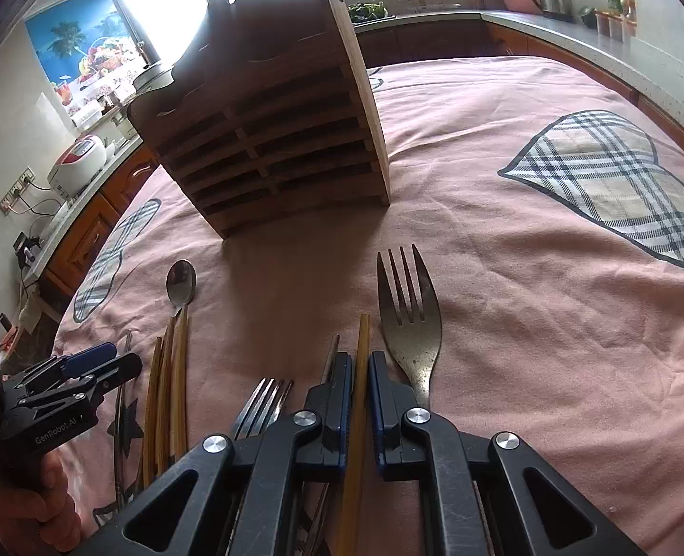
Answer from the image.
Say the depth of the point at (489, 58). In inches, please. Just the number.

13.5

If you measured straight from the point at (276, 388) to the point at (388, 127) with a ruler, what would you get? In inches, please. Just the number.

9.6

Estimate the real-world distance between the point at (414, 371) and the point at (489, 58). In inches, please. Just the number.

20.6

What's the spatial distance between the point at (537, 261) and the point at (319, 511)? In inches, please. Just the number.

6.1

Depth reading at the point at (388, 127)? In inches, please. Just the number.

9.9

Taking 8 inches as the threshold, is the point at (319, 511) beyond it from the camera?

No

